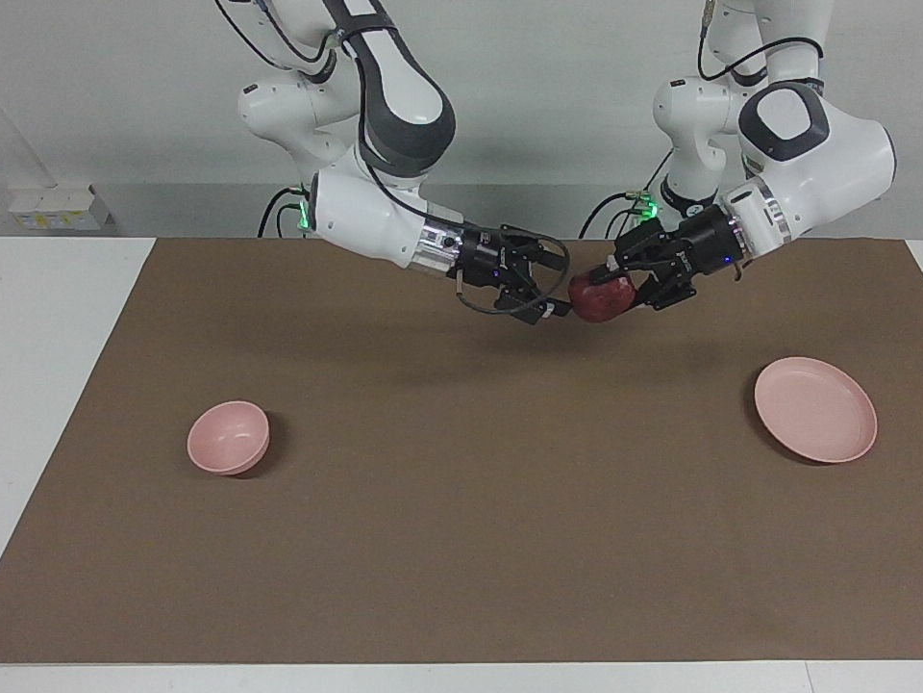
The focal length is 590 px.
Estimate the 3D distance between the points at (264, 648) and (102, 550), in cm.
29.1
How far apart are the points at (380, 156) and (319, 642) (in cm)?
62.9
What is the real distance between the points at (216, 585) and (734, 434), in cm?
81.8
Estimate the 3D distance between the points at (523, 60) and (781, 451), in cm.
120.7
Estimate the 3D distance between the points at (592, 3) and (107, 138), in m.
1.442
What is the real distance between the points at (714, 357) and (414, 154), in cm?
68.0
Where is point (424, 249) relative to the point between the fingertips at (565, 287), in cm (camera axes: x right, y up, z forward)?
-17.9, 3.4, -10.3
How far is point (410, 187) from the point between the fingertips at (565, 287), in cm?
24.3
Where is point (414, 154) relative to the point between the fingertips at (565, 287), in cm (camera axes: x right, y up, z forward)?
-18.3, 12.9, -15.7
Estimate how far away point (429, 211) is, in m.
0.700
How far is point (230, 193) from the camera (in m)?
1.936
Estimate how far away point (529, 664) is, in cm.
77.4
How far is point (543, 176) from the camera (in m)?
1.910
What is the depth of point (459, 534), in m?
0.876
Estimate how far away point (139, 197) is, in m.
1.940
